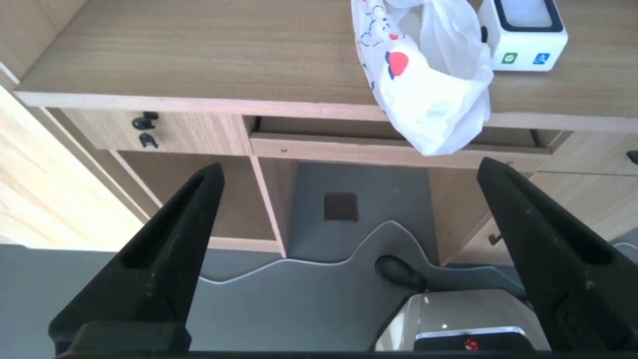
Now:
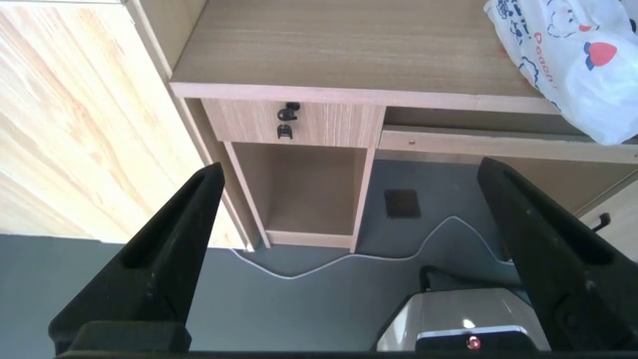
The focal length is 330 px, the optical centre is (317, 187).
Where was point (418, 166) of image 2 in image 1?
[359, 169]
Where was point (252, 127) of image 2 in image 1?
[123, 135]
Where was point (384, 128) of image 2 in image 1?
[250, 136]
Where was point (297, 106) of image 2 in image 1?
[155, 115]
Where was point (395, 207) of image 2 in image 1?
[332, 211]
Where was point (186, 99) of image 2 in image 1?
[48, 108]
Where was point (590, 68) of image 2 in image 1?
[392, 77]
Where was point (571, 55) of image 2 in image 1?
[379, 64]
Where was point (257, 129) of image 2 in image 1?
[128, 137]
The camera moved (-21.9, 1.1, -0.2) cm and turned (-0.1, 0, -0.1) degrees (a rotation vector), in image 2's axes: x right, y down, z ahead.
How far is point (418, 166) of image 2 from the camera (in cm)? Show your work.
In image 1: (359, 169)
Lens distortion: small
Corrected for the turn = (359, 169) rotated by (0.1, 0, 0.1) degrees = (359, 168)
Shift in x = 359 - 418 = -59 px
Pixels from centre = 359 - 317 = 42 px
Depth = (focal length · move right - pixels from centre · move ahead) / shift = (330 · (-21.9) - 42 · (-0.2)) / (-59) = (-7227 - (-8.4)) / (-59) = -7218.6 / (-59) = 122.3 cm
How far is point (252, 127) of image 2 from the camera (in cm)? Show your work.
In image 1: (123, 135)
Lens distortion: small
Corrected for the turn = (123, 135) rotated by (0.1, 0, 0.1) degrees = (123, 134)
Shift in x = 123 - 252 = -129 px
Pixels from centre = 123 - 317 = -194 px
Depth = (focal length · move right - pixels from centre · move ahead) / shift = (330 · (-21.9) - (-194) · (-0.2)) / (-129) = (-7227 - 38.8) / (-129) = -7265.8 / (-129) = 56.3 cm
